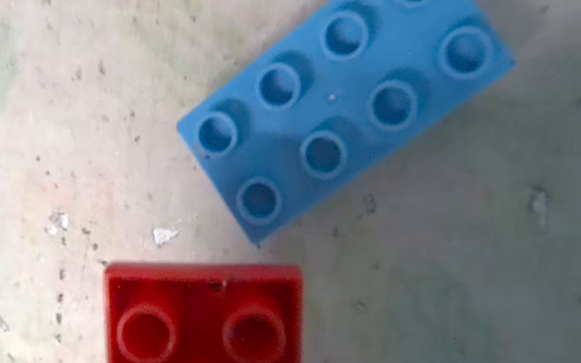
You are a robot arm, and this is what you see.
**Question:** ok so the red lego at (x=202, y=345) and the blue lego at (x=348, y=89), which one is further away from the camera in this shot
**Answer:** blue lego

**Question:** ok so the spot at pixel (x=134, y=29) and the spot at pixel (x=158, y=334), which one is further away from the camera in this shot
**Answer:** spot at pixel (x=134, y=29)

**Question:** ok so the spot at pixel (x=548, y=302) and the spot at pixel (x=277, y=96), which one is further away from the camera in this shot
**Answer:** spot at pixel (x=548, y=302)

**Question:** Depth reading at the spot at pixel (x=186, y=46) (m)? Leave out the unit.
**Answer:** 0.125

**Question:** Estimate the distance from the camera to the spot at pixel (x=314, y=319). I need it in m. Leave out the unit.
**Answer:** 0.133

**Question:** Determine whether the spot at pixel (x=517, y=70) is positioned at a distance of less than 0.26 metres from the camera.
**Answer:** Yes

**Question:** Tell me the distance between the red lego at (x=202, y=345) and the blue lego at (x=348, y=89). I need it in m. Leave out the unit.
**Answer:** 0.057

